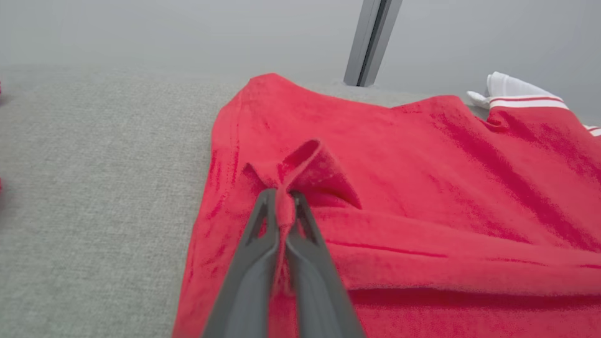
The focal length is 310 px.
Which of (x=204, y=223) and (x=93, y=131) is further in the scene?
(x=93, y=131)

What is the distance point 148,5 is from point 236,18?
0.151m

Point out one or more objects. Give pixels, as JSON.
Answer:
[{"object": "fabric", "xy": [297, 169]}]

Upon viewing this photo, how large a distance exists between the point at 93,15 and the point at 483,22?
69.8cm

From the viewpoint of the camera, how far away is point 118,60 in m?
0.573

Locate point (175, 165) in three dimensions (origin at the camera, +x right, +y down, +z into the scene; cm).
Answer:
(-7.9, -0.2, 19.0)

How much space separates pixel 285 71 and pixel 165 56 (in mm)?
231

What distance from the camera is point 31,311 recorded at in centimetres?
11.4

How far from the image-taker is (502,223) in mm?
180

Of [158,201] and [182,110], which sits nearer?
[158,201]

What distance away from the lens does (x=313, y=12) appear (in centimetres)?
53.5

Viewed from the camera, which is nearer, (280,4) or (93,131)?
(93,131)

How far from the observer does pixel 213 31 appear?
1.793ft

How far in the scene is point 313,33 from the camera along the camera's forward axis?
1.825 ft

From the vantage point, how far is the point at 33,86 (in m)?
0.256

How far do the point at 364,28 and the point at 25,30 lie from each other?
62.5 cm

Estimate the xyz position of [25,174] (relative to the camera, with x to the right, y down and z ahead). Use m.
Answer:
(-0.164, 0.003, 0.170)

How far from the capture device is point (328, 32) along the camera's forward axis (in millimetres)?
557
